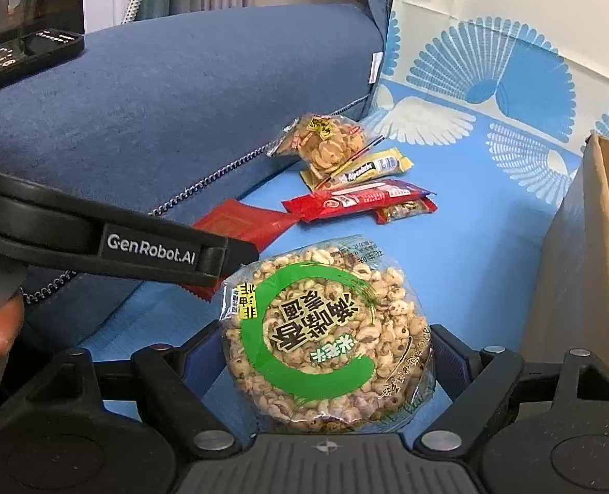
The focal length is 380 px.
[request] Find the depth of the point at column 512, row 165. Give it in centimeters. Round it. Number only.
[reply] 49
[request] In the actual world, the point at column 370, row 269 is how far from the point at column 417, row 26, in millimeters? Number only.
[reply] 554
